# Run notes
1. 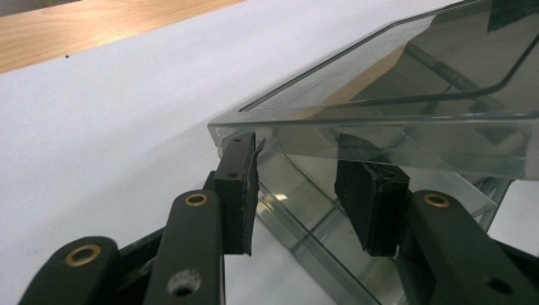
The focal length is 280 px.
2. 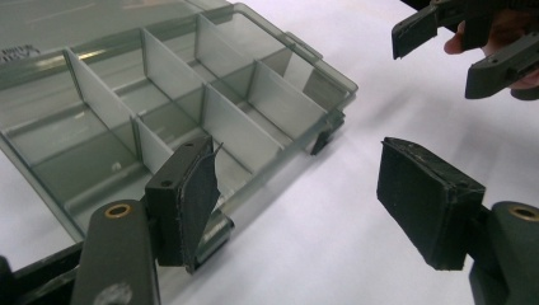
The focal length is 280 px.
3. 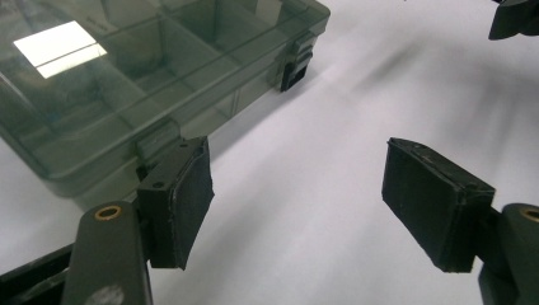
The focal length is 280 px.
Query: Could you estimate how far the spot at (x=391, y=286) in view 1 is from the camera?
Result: 0.159 m
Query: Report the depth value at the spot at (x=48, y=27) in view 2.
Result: 0.218 m
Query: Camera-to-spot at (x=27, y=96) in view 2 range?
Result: 0.168 m
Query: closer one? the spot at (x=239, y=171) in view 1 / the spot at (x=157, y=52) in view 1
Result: the spot at (x=239, y=171) in view 1
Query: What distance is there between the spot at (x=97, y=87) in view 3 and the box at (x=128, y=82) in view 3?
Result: 0.040 m
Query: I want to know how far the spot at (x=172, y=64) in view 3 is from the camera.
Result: 0.187 m
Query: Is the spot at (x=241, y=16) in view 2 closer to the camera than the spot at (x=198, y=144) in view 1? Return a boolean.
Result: false
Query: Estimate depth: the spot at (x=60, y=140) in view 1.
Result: 0.174 m
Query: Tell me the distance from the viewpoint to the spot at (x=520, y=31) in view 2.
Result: 0.209 m
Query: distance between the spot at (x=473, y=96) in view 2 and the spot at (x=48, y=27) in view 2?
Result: 0.308 m
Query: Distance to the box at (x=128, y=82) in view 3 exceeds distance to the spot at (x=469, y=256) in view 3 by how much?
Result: 0.061 m
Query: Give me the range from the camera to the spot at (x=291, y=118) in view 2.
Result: 0.204 m
